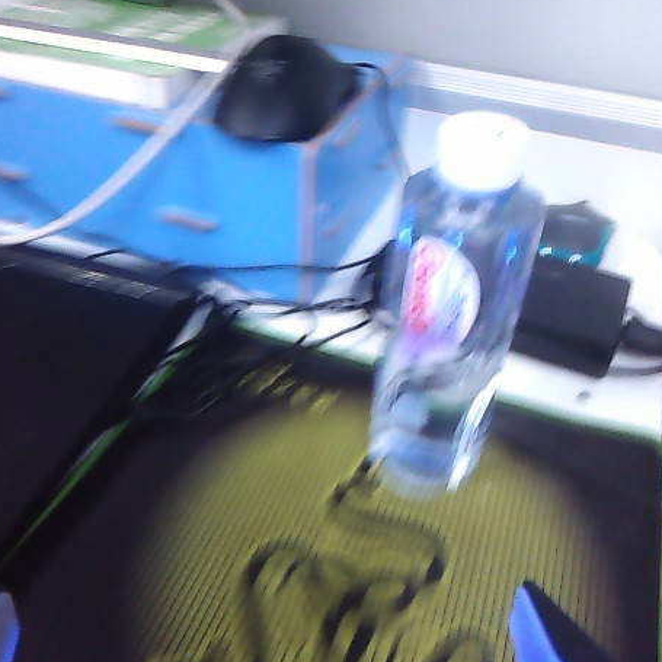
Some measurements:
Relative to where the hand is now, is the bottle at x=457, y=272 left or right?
Right.
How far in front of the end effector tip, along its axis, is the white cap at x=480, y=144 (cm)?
About 18.0 centimeters.
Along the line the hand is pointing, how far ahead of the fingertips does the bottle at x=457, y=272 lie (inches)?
About 6.5 inches.
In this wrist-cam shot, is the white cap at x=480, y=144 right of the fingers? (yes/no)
Yes.
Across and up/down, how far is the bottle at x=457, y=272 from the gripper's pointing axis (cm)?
5.6 centimeters to the right, 3.3 centimeters down.
